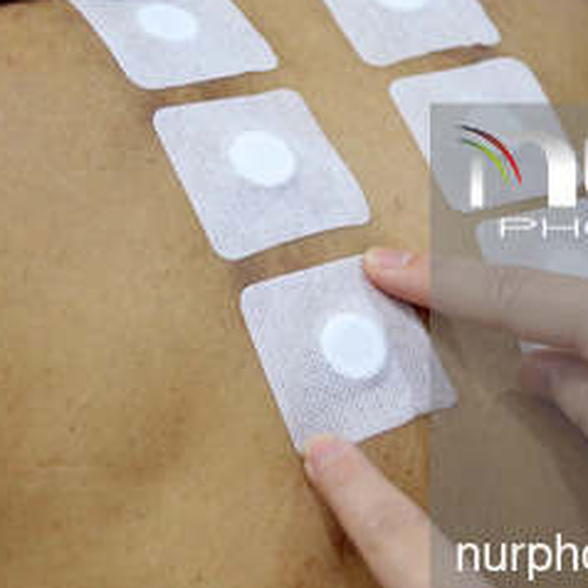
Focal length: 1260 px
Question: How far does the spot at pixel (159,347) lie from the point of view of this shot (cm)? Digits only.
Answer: 36.4

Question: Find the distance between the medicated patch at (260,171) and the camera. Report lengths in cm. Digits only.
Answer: 39.0

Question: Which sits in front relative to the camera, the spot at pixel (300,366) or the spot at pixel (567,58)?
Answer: spot at pixel (300,366)

